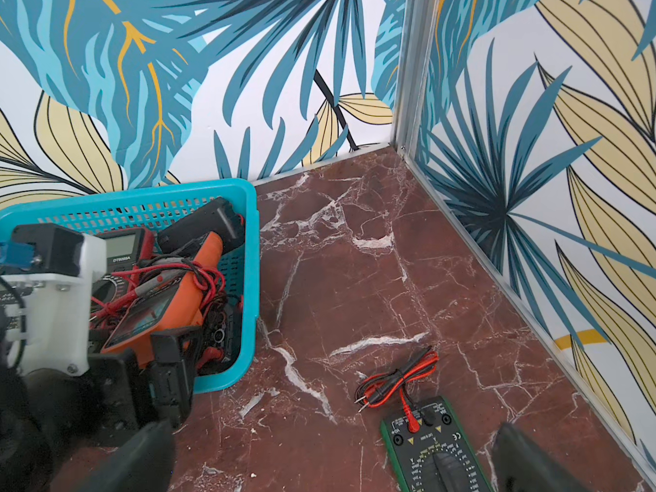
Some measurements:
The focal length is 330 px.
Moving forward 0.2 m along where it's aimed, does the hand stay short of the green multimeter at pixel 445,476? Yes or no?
no
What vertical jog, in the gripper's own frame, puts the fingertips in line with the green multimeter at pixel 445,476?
The TCP, moving up or down in the gripper frame to center on the green multimeter at pixel 445,476, needs to go 0.234 m down.
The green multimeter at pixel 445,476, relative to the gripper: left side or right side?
The green multimeter at pixel 445,476 is positioned to the gripper's right.
